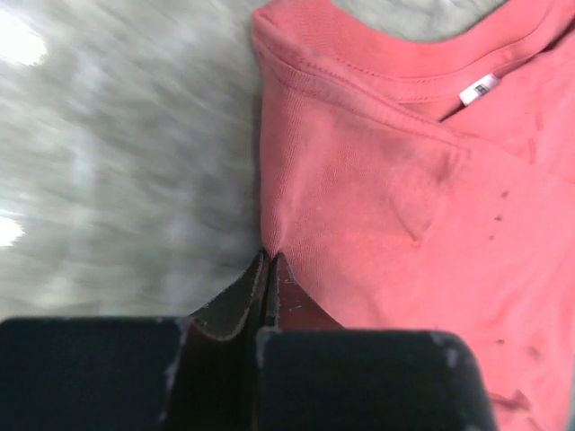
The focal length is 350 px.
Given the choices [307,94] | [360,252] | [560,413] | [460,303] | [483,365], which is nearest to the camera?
[307,94]

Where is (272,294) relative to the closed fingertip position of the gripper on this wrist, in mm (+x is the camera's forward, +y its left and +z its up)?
(-52, -2, -4)

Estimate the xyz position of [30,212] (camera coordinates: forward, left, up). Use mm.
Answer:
(109, 81, 2)

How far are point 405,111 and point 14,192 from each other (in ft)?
0.490

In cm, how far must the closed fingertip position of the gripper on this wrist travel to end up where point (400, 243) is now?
7.3

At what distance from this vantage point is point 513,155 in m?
0.196

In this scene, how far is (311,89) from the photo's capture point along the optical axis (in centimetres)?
13.2

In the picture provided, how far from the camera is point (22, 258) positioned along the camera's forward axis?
0.113 meters

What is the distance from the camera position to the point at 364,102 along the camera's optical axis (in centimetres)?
14.3

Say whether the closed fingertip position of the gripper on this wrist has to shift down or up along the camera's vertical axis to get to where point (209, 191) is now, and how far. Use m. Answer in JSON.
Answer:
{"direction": "up", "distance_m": 0.028}

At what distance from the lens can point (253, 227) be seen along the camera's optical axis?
146 mm

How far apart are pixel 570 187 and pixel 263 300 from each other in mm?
246

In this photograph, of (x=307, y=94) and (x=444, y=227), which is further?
(x=444, y=227)

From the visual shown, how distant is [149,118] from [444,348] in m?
0.112

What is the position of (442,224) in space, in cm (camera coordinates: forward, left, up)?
(19.0, -8.5, -0.3)

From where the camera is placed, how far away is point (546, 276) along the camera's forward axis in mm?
260

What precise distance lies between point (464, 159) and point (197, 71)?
0.137 meters

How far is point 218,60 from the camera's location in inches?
4.70

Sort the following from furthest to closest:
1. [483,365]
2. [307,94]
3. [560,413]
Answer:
[560,413], [483,365], [307,94]

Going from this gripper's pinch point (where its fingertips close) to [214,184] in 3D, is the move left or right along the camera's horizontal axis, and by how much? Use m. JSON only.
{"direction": "left", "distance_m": 0.021}

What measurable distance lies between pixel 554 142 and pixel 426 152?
0.104m

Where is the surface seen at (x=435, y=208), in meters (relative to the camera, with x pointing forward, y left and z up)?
(0.183, -0.078, 0.005)

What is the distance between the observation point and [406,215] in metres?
0.176

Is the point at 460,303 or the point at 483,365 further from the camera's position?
the point at 483,365

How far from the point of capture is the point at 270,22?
121mm

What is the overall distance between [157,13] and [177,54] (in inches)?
0.49

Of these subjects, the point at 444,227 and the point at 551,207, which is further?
the point at 551,207
